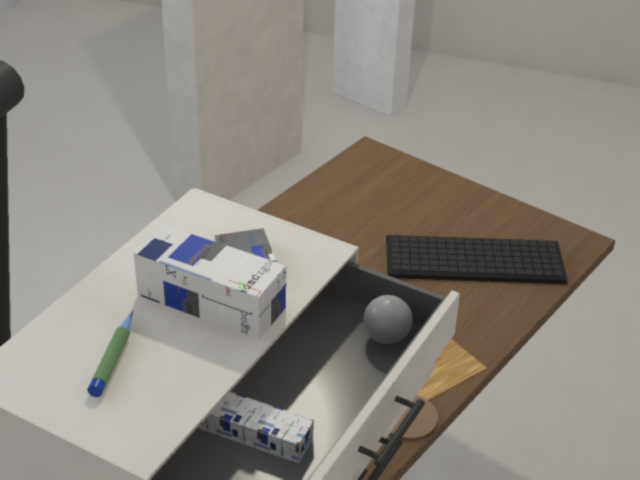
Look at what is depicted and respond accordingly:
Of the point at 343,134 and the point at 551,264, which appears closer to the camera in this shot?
the point at 551,264

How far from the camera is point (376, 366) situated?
1433 millimetres

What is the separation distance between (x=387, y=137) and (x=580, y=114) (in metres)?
0.84

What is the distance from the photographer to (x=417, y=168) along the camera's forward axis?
2.46 m

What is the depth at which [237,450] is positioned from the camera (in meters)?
1.31

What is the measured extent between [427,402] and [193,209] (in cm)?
57.0

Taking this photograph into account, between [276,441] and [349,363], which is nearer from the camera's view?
[276,441]

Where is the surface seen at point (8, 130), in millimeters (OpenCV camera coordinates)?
(-1230, -432, 4216)

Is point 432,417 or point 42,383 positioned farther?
point 432,417

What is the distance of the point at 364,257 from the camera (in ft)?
7.18

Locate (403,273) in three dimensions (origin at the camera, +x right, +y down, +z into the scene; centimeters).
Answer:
(16.6, 6.7, 212.7)

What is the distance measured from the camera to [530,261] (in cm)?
216.2

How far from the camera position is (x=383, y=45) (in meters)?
4.22

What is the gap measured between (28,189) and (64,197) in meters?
0.15

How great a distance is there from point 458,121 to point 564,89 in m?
0.56

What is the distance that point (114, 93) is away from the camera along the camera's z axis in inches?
176.00

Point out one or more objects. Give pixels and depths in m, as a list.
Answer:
- keyboard [475,259]: 2.168 m
- ball [387,319]: 1.425 m

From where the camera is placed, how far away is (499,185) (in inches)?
156.96
